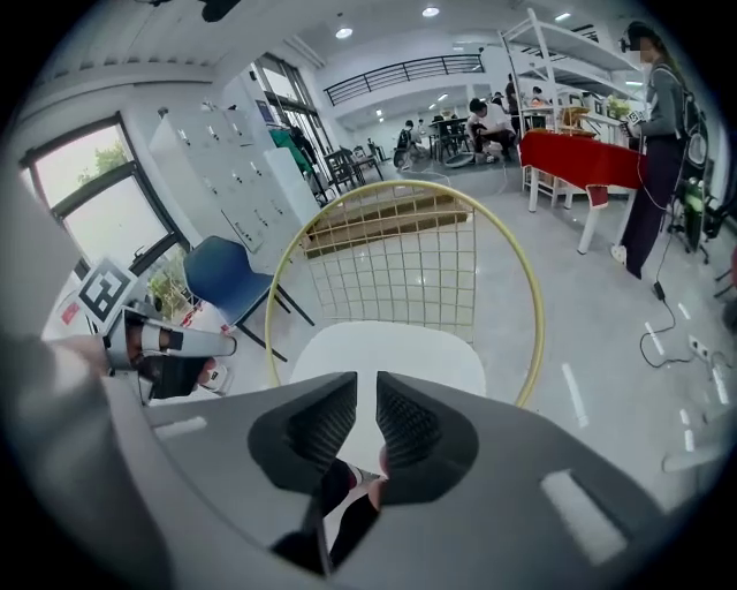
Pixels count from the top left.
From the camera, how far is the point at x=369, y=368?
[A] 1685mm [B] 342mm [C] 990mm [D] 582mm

[B] 342mm

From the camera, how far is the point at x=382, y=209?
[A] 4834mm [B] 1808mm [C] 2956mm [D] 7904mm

[B] 1808mm

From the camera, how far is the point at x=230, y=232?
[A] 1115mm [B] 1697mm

[A] 1115mm

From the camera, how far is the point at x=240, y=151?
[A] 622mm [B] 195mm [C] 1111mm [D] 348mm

[C] 1111mm

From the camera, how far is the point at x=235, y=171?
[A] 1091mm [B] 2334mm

[A] 1091mm

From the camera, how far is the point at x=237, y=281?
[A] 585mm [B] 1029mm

[B] 1029mm

